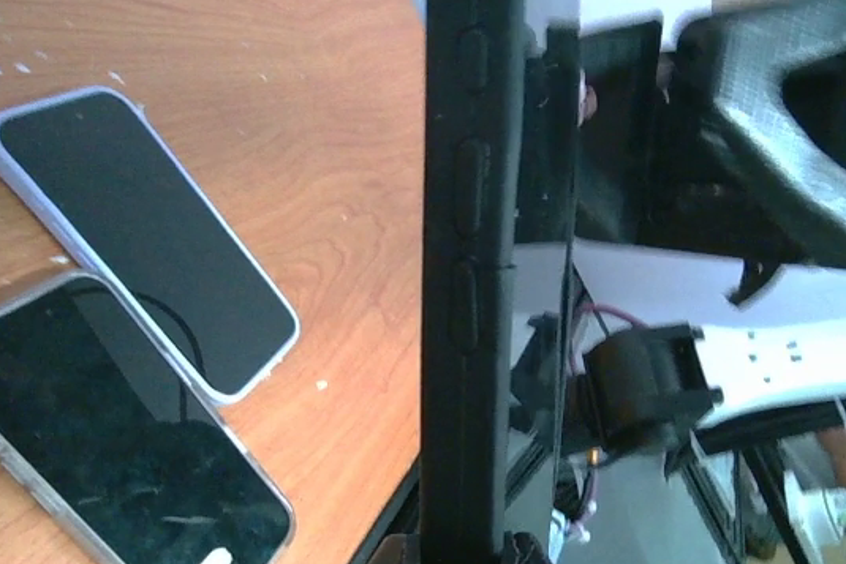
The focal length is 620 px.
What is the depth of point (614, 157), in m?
0.176
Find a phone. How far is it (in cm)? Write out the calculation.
Position in the image: (62, 384)
Endpoints: (51, 514), (192, 384)
Size in pixels = √((192 - 51)² + (514 - 384)²) = 192 px
Real size ≈ 7.4 cm
Distance from the camera = focal length · real size / size in pixels = 620 · 7.4 / 192 = 23.9 cm
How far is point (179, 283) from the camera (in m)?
0.284
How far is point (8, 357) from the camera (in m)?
0.217
